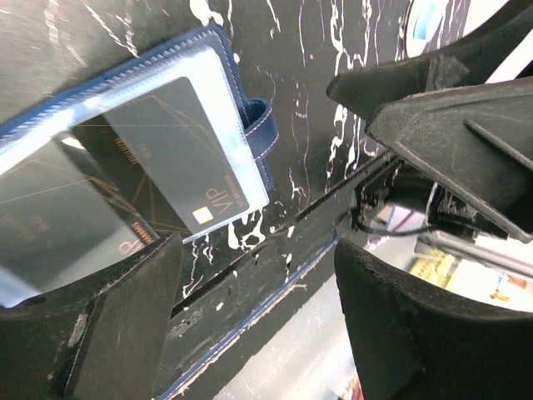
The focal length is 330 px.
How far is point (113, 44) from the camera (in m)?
0.143
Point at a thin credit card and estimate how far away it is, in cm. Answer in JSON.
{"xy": [156, 145], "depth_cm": 15.0}
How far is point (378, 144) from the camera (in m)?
0.400
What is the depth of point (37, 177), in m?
0.126
